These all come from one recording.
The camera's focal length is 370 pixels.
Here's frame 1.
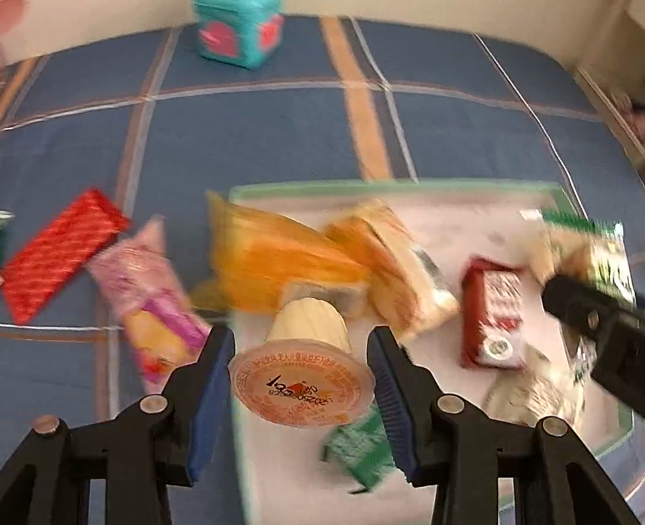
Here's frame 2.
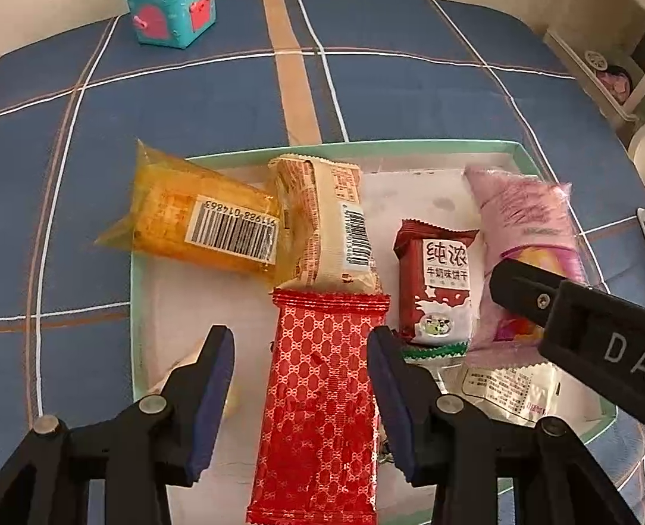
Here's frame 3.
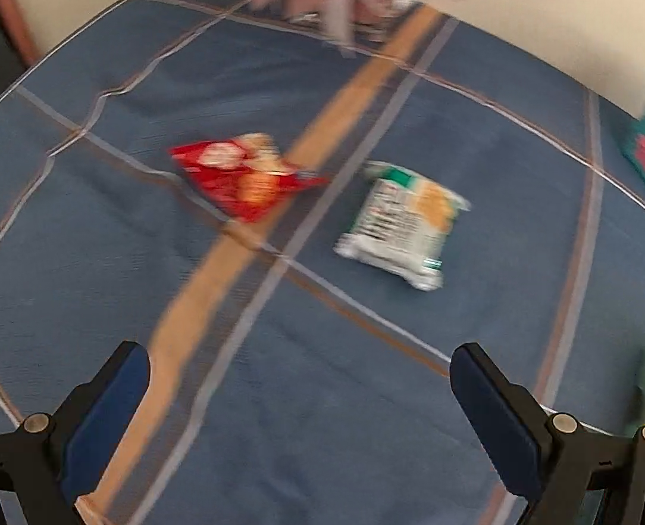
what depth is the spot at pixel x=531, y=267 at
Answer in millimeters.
237 millimeters
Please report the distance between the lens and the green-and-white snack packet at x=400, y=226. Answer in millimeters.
216 millimeters
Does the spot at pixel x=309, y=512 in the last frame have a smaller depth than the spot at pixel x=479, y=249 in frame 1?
Yes
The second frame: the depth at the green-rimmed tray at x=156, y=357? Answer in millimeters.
194 millimeters
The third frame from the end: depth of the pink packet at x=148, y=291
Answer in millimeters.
197 millimeters
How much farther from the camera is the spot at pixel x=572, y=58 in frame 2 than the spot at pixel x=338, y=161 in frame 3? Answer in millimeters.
170 millimeters
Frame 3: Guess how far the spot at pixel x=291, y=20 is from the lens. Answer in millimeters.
342 millimeters
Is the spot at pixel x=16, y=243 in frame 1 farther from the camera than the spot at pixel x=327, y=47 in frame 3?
No
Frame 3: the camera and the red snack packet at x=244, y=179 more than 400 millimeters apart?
No
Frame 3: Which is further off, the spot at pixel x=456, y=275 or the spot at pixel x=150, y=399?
The spot at pixel x=456, y=275
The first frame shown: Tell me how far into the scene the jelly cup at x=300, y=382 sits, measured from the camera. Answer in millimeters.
111 millimeters
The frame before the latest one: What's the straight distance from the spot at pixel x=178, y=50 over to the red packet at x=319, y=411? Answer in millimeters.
356 millimeters
